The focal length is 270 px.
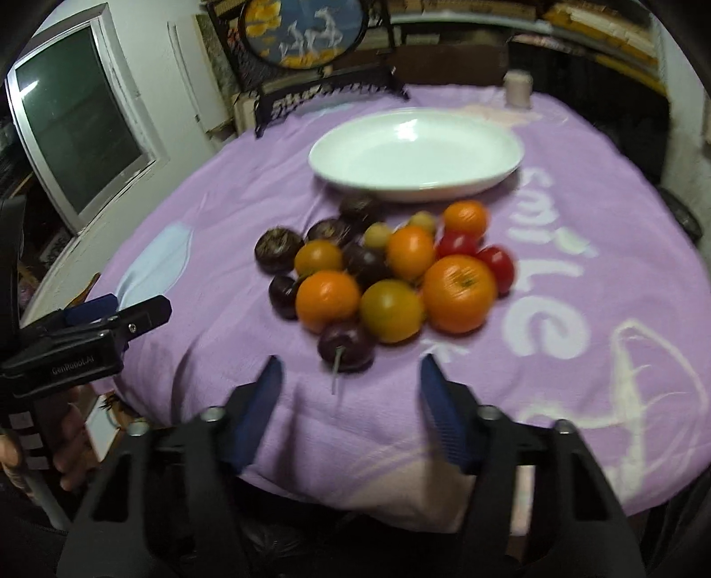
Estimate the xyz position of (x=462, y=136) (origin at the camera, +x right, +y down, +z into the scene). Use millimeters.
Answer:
(156, -216, 318)

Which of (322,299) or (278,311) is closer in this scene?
(322,299)

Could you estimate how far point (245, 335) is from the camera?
18.7 cm

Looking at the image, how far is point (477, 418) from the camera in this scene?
0.070 metres

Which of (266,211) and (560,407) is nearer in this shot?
(560,407)

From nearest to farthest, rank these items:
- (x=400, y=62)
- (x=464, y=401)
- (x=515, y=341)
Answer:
(x=464, y=401) → (x=515, y=341) → (x=400, y=62)

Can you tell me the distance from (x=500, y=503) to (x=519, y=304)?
0.497 ft

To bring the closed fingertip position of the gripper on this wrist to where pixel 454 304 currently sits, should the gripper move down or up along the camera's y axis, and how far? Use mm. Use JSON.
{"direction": "up", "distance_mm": 29}

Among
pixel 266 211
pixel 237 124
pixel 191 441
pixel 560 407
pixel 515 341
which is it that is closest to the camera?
pixel 191 441

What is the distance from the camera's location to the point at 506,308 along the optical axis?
0.163m

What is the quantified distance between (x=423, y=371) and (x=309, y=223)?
19.4 cm

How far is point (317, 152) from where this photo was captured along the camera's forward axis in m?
0.313

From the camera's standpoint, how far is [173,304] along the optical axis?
0.228 meters

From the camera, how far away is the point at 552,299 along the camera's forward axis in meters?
0.155

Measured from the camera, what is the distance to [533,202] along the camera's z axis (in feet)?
0.720

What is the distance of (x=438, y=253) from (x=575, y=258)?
124mm

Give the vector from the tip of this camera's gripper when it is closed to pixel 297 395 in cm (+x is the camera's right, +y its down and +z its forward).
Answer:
(-3.3, 2.5, 2.2)

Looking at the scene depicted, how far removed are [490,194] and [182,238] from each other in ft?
1.210

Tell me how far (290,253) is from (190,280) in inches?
4.79

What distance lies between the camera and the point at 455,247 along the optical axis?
0.570 feet

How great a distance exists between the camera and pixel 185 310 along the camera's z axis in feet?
0.718

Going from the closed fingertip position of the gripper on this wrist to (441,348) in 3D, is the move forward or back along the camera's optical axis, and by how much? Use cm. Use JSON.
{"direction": "forward", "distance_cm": 2.6}

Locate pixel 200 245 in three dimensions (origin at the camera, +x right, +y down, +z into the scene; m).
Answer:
(-0.179, -0.053, 0.285)

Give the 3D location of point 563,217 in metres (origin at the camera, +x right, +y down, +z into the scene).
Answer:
(0.203, -0.070, 0.198)

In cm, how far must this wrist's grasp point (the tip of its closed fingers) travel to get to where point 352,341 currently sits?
1.8

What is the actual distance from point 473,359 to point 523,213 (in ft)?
0.527

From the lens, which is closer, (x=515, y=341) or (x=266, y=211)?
(x=515, y=341)
